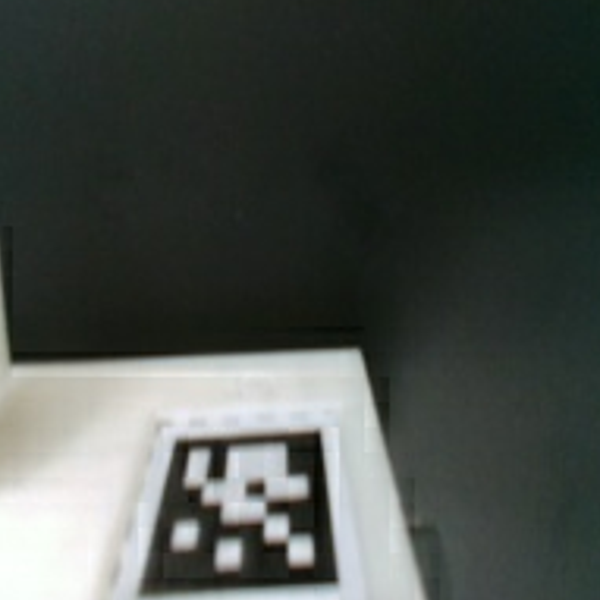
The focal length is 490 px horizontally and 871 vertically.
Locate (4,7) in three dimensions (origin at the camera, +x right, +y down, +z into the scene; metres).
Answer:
(-0.048, -0.027, 0.080)

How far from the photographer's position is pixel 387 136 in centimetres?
8.9

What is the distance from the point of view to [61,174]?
0.280ft

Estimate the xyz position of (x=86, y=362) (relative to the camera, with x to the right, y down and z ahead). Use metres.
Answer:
(-0.040, 0.007, 0.092)

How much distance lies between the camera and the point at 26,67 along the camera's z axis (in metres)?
0.082

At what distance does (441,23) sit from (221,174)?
4.1cm

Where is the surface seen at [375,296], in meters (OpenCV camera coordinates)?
(0.014, 0.000, 0.094)

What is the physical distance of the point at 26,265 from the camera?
0.288ft

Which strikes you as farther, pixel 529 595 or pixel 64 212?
pixel 529 595

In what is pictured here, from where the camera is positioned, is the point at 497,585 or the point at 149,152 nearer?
the point at 149,152

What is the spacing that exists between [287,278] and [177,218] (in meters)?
0.021

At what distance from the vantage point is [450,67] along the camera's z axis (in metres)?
0.087

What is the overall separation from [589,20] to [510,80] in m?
0.015

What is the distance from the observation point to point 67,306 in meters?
0.089

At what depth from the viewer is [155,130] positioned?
0.085 m

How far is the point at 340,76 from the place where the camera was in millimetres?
86

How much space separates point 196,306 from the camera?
0.300 ft

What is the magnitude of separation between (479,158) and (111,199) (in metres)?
0.066

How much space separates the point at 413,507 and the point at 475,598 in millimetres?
20

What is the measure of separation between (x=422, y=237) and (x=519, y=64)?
0.024m
